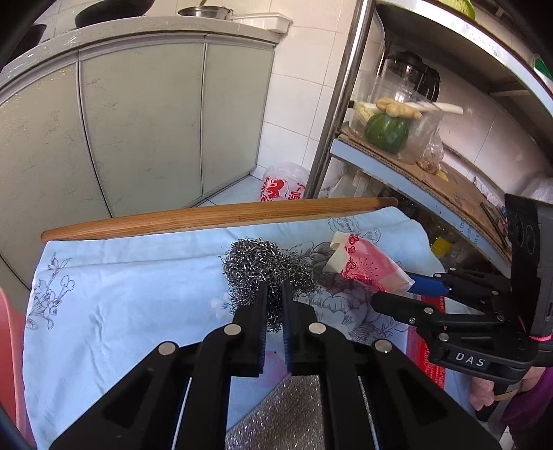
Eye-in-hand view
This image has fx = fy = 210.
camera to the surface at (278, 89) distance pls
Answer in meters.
0.797 meters or so.
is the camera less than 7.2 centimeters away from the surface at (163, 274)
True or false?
False.
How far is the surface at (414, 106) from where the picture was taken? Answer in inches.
It's 13.4 inches away.
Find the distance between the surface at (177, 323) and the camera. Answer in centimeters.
Maybe 14.4 centimeters.
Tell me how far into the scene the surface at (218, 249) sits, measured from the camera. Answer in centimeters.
Depth: 19.8 centimeters.
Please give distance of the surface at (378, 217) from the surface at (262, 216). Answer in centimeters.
16.2 centimeters or so.
